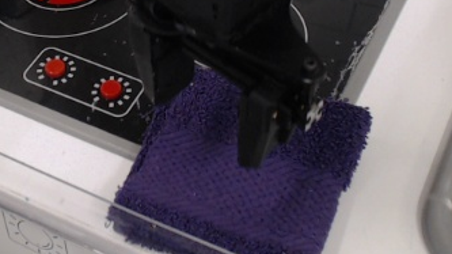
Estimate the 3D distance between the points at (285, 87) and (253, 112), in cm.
1.7
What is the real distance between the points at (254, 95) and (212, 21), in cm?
3.3
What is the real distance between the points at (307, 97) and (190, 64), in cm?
8.4
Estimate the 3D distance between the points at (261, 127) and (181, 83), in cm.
7.3
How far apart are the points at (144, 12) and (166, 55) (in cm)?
2.4
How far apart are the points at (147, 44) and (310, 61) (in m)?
0.078
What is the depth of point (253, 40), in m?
0.320
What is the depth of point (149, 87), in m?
0.377
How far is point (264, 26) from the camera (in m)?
0.325
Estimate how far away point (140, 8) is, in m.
0.357
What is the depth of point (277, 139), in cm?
36.0
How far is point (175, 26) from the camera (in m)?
0.354
